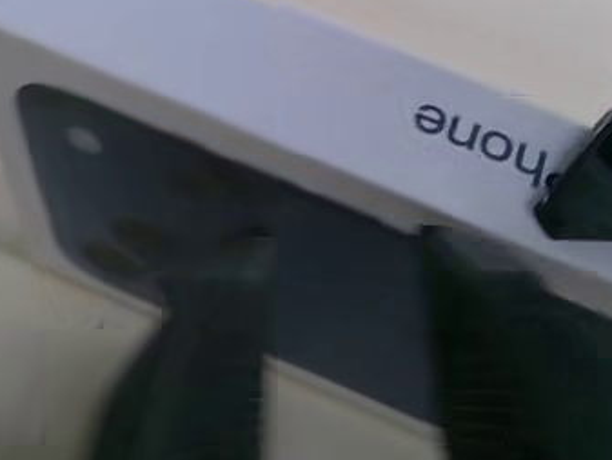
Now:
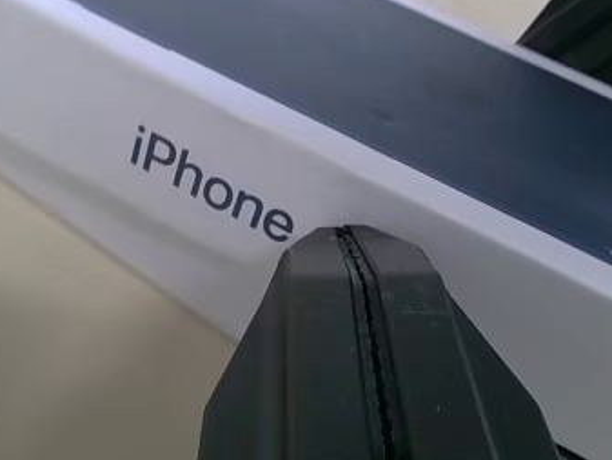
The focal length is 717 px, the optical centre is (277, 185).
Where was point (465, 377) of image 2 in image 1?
on the gripper
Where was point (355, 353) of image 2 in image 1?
on the gripper
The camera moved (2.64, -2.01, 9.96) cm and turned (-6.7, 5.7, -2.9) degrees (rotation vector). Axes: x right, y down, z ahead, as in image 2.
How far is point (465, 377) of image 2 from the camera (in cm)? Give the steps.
In image 1: it moves with the camera, so can't triangulate
Estimated depth ≈ 6.5 cm
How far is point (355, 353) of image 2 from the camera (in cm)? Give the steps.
In image 1: it moves with the camera, so can't triangulate
Estimated depth ≈ 6.8 cm
